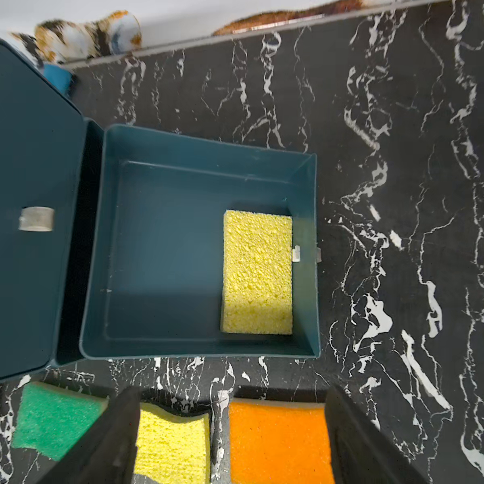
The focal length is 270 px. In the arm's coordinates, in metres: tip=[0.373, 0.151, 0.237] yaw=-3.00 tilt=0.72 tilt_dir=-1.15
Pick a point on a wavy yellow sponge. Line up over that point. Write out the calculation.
Wavy yellow sponge: at (172, 445)
Spot straight below the gripper: (279, 344)
Offset right in the picture ≈ -0.120 m
Offset up in the picture ≈ -0.103 m
Picture right, in the arm's axes = (cos(yaw), sin(yaw)) = (cos(-3.00), sin(-3.00)) = (-0.990, -0.141)
Picture up, in the arm's axes = (-sin(yaw), cos(yaw)) = (0.141, -0.990)
Move = offset right * picture right + offset up * picture up = -0.120 * (-0.990, -0.141) + (-0.103) * (0.141, -0.990) = (0.104, 0.119) m
New position = tip + move = (0.373, 0.151) + (0.104, 0.119) = (0.477, 0.270) m
Distance to move = sqrt(0.104^2 + 0.119^2) = 0.158 m
Already lined up (within 0.02 m)? 0.158 >= 0.02, so no
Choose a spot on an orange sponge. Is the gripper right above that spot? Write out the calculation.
Orange sponge: at (279, 445)
Spot straight below the gripper: (279, 344)
Offset right in the picture ≈ -0.004 m
Offset up in the picture ≈ -0.092 m
Picture right, in the arm's axes = (cos(yaw), sin(yaw)) = (cos(-3.00), sin(-3.00)) = (-0.990, -0.141)
Picture up, in the arm's axes = (-sin(yaw), cos(yaw)) = (0.141, -0.990)
Move = offset right * picture right + offset up * picture up = -0.004 * (-0.990, -0.141) + (-0.092) * (0.141, -0.990) = (-0.009, 0.092) m
New position = tip + move = (0.373, 0.151) + (-0.009, 0.092) = (0.364, 0.243) m
Distance to move = sqrt((-0.009)^2 + 0.092^2) = 0.092 m
Lined up (within 0.02 m)? 0.092 >= 0.02, so no
